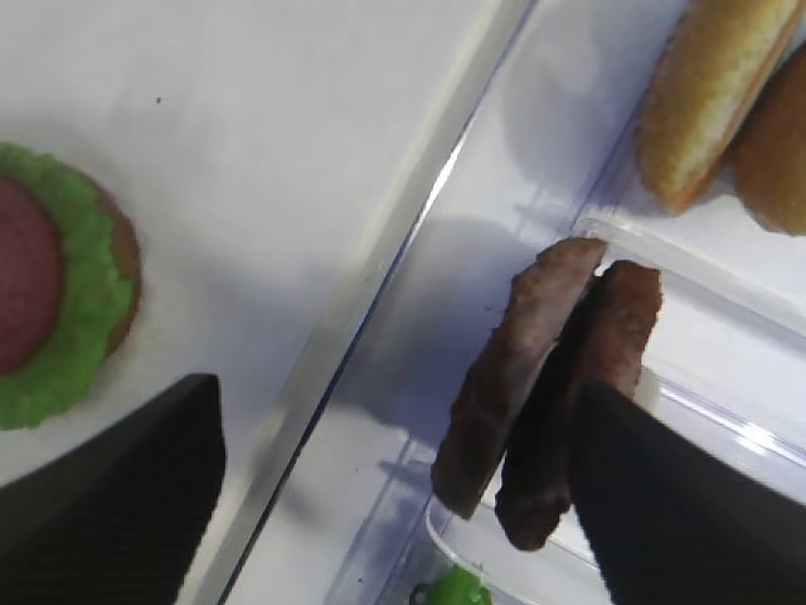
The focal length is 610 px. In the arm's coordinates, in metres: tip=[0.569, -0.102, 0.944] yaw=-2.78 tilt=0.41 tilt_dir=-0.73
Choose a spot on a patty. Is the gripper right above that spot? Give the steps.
Patty: pixel (32, 264)
Where the gripper would land: (464, 340)
Error right in the picture ≈ -0.162 m
Error up in the picture ≈ 0.030 m
Picture right, in the arm's axes = (cos(yaw), sin(yaw)) = (cos(-2.78), sin(-2.78)) = (-0.935, -0.354)
Picture up, in the arm's axes = (-sin(yaw), cos(yaw)) = (0.354, -0.935)
Move = error right · picture right + error up · picture up = -0.162 · (-0.935, -0.354) + 0.030 · (0.354, -0.935) = (0.162, 0.029) m
New position = tip + move = (0.569, -0.102) + (0.162, 0.029) = (0.731, -0.073) m
Distance to move = √(0.162² + 0.029²) = 0.165 m
Lined up (within 0.02 m)? 0.165 ≥ 0.02, so no
